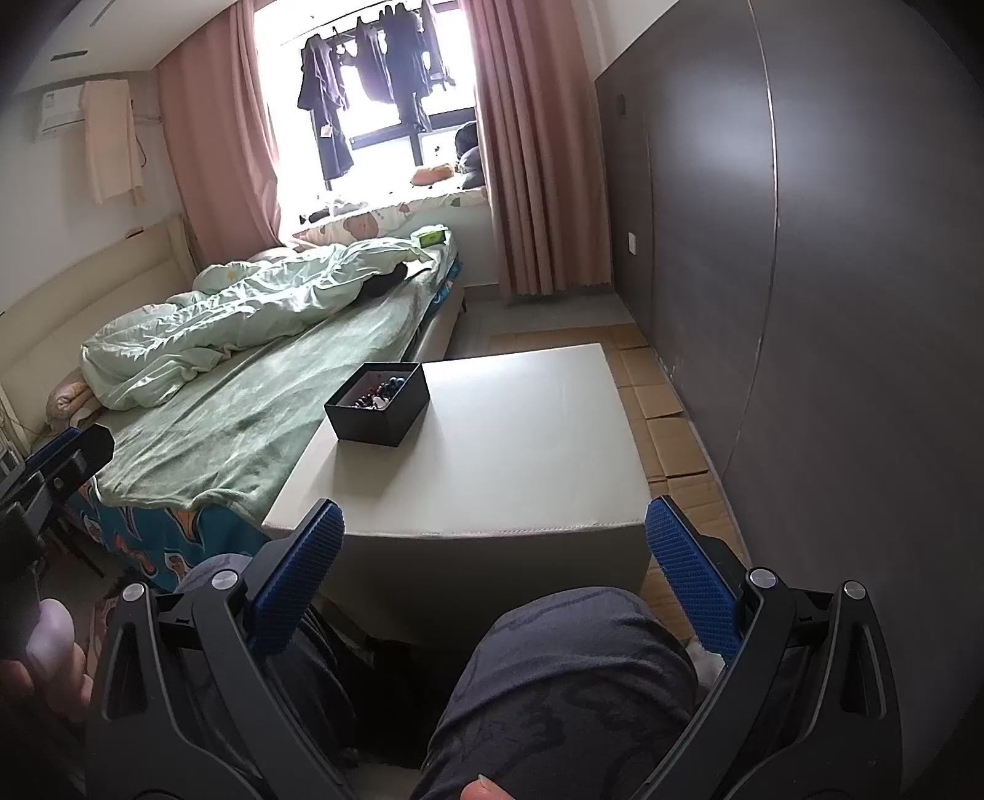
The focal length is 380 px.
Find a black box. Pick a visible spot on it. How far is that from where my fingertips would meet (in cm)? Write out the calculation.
Where the fingertips would meet: pixel (496, 498), depth ≈ 12.9 cm
Black box: pixel (387, 426), depth ≈ 45.7 cm
Ahead = object depth - fingertip depth = 45.7 - 12.9 = 32.8 cm
Right of the fingertips ≈ -13.3 cm
Down from the fingertips ≈ 0.3 cm
Total distance = √(ahead² + right² + down²) = √(32.8² + (-13.3)² + 0.3²) = 35.4 cm
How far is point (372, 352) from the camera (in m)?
0.783
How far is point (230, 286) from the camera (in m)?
1.373
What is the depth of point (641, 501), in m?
0.334
